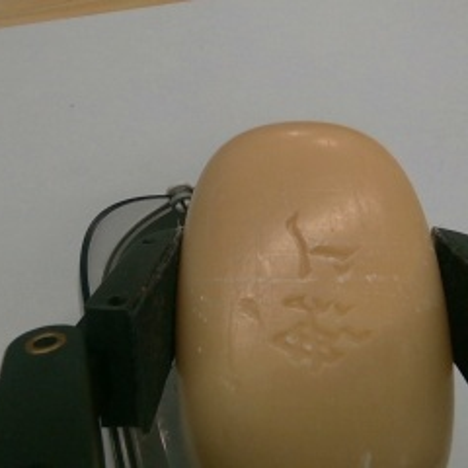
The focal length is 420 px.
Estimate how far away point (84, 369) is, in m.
0.06
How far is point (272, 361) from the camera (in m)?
0.07
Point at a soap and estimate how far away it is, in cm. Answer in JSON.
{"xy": [314, 344], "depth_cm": 7.3}
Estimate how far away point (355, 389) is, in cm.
7.1
